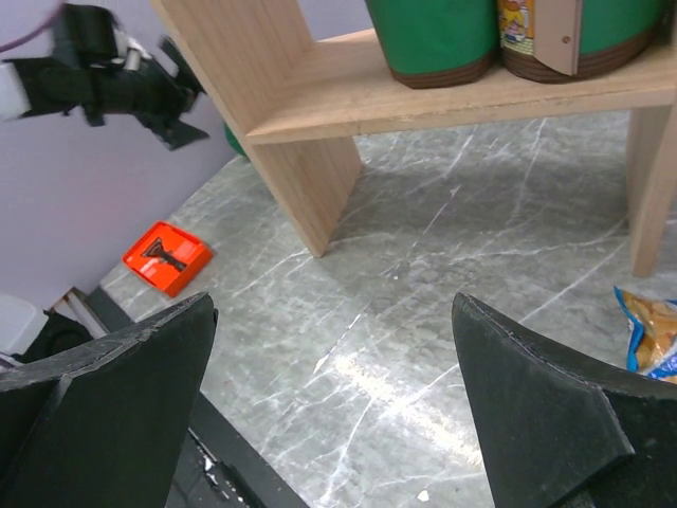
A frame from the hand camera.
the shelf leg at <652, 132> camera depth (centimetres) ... 34.9
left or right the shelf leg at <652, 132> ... right
